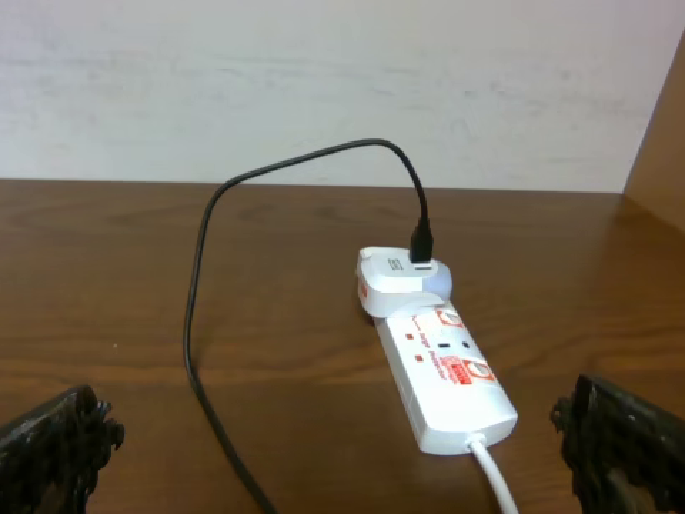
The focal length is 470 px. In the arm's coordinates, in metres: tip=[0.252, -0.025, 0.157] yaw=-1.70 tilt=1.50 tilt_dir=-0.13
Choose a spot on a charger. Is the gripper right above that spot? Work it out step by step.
Charger: at (388, 283)
Where the gripper would land: below the image
Error right in the image ~ 0.053 m
Error up in the image ~ 0.228 m
Image right, in the arm's axes = (cos(yaw), sin(yaw)) = (cos(-1.70), sin(-1.70)) = (-0.129, -0.992)
Image up, in the arm's axes = (-sin(yaw), cos(yaw)) = (0.992, -0.129)
Move = error right * image right + error up * image up = 0.053 * (-0.129, -0.992) + 0.228 * (0.992, -0.129) = (0.219, -0.082) m
New position = tip + move = (0.252, -0.025) + (0.219, -0.082) = (0.471, -0.107) m
Length of the move = sqrt(0.219**2 + (-0.082)**2) = 0.234 m
Lined up (within 0.02 m)? 0.234 >= 0.02, so no
